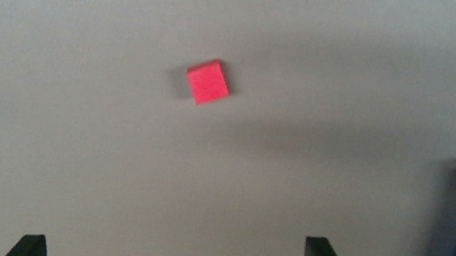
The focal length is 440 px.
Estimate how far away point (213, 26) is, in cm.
44.9
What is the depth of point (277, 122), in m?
0.471
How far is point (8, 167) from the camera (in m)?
0.489
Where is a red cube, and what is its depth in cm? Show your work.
Location: (207, 80)
Edge pixels: (202, 65), (213, 100)
Apparent size = √((213 − 202)² + (100 − 65)²) = 37 px
Real size ≈ 3.7 cm
Depth = focal length × real size ÷ apparent size = 440 × 3.7 ÷ 37 = 44.0 cm
